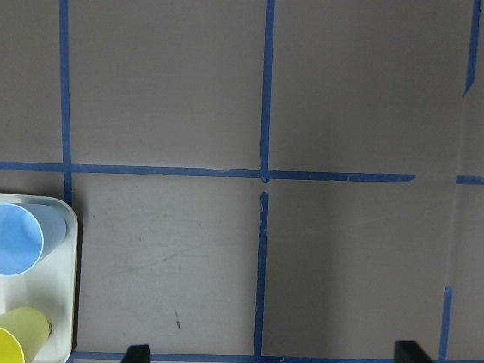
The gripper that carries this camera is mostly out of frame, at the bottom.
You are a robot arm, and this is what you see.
To be in line with the cup at (x=14, y=236), the fingertips should slide 27.9 centimetres to the left.
The cup at (x=14, y=236) lies ahead of the gripper tips, along the gripper axis, by 30.6 centimetres.
